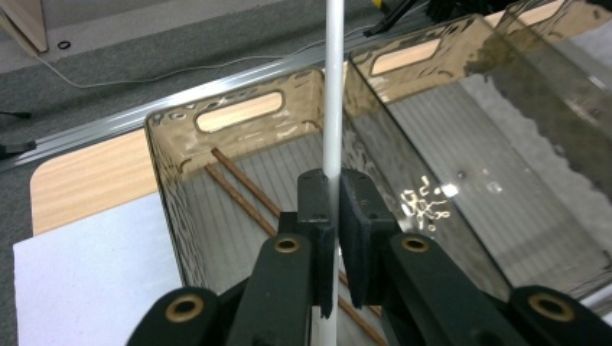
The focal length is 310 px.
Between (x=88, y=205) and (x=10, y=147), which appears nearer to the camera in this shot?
(x=88, y=205)

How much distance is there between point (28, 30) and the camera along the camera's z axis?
1.23 meters

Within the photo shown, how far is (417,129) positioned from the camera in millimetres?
339

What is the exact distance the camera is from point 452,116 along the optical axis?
34.9 cm

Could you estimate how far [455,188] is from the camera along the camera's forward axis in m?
0.31

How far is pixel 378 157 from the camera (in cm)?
30.1

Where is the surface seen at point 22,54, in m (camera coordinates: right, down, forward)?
(-1.163, -0.491, 1.279)

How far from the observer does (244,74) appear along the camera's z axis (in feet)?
4.04

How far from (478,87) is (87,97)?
1333 mm

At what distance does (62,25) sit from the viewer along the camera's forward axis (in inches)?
54.00

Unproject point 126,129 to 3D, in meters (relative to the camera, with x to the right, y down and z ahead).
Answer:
(-0.641, -0.159, 1.114)

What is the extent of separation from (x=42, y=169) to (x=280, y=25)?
4.246ft

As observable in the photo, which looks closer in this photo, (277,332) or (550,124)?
(277,332)

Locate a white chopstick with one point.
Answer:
(332, 87)

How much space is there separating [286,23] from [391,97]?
1235mm

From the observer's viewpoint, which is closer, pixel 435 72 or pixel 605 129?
pixel 605 129

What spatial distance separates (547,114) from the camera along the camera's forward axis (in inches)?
11.39

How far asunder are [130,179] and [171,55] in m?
1.17
